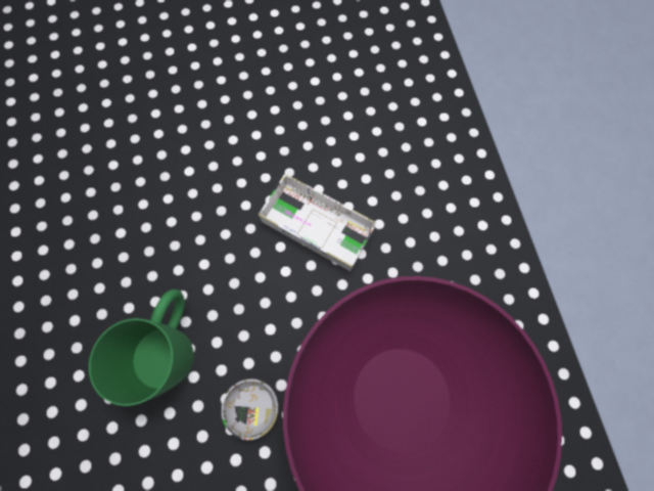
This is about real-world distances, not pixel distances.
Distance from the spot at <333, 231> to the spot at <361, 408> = 19 cm
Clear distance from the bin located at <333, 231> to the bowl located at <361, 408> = 5 cm
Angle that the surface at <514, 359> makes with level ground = 66°
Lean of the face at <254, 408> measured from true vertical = 90°
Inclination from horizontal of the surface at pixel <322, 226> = 0°
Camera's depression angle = 76°
